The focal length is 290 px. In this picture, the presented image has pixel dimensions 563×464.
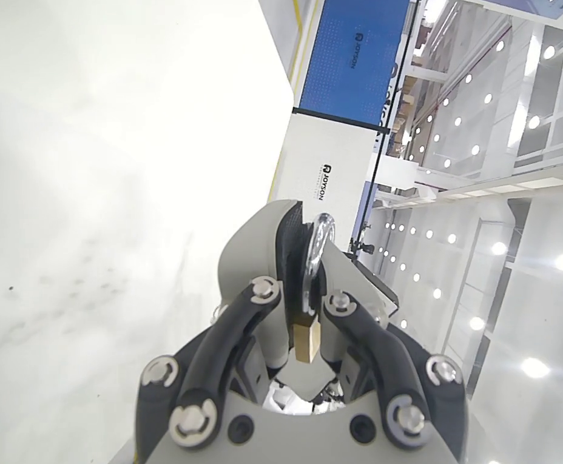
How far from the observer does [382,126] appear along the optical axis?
3000 millimetres

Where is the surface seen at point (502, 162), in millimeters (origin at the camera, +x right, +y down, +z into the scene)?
(3529, -1110, 4254)

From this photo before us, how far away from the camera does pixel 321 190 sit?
3171mm

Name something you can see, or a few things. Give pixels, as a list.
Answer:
- steel shackle (320,247)

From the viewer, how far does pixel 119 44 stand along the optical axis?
7.59 inches

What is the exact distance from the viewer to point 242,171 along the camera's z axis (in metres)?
0.49

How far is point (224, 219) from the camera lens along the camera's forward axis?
0.47 meters

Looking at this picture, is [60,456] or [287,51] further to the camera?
[287,51]

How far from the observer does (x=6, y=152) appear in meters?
0.15

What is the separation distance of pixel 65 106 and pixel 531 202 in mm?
5478

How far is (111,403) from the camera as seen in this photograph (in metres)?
0.32

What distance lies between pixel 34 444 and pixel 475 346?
6.00m

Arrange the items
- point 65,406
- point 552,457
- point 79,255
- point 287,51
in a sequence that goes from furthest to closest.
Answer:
point 552,457 → point 287,51 → point 65,406 → point 79,255

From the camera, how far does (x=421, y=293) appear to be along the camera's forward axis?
6.12 m

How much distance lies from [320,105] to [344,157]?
632mm

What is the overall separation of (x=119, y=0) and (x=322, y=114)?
10.542 feet

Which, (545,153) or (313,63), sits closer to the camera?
(313,63)

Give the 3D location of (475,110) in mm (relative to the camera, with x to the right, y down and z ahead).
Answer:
(3555, -2249, 4916)
